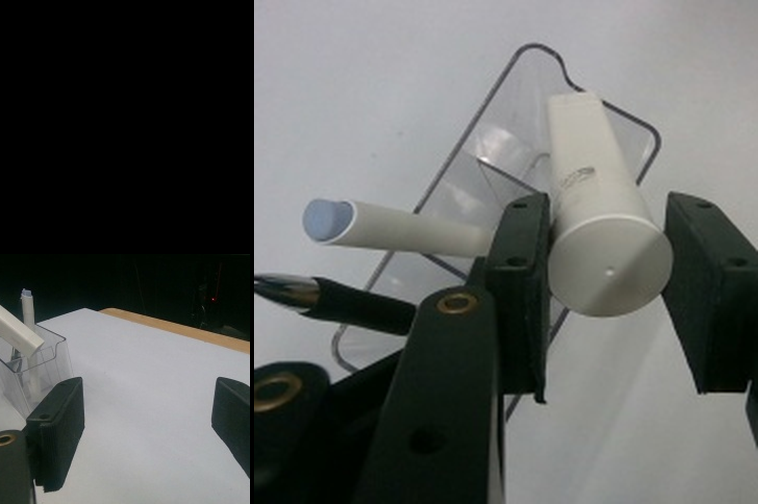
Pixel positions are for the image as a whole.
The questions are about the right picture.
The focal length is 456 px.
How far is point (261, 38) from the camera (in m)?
0.265
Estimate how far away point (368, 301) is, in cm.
13.7
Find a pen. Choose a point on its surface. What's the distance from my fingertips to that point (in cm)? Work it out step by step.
Where the fingertips would meet: pixel (619, 278), depth: about 11.2 cm
Pen: pixel (330, 301), depth: about 12.6 cm
Forward = object depth - fingertip depth = 12.6 - 11.2 = 1.4 cm
Right of the fingertips: about -7.9 cm
Down from the fingertips: about 0.7 cm
Distance = sqrt(forward^2 + right^2 + down^2) = sqrt(1.4^2 + (-7.9)^2 + 0.7^2) = 8.1 cm
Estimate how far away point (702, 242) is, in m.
0.074
